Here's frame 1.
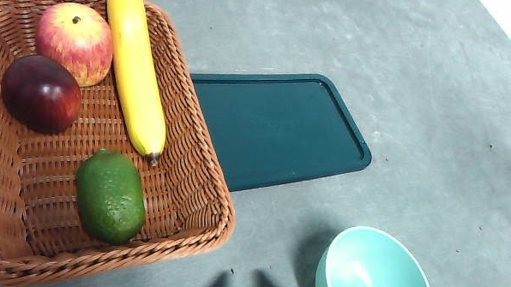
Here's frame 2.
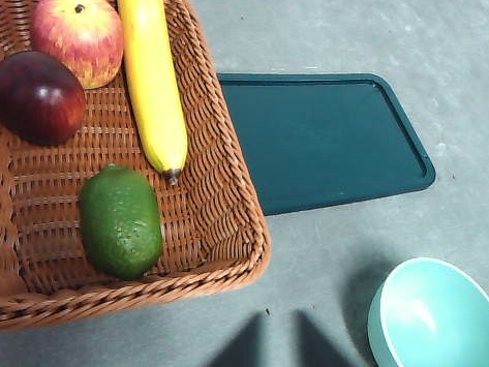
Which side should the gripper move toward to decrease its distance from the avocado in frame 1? Left.
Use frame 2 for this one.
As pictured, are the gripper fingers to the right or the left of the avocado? Right.
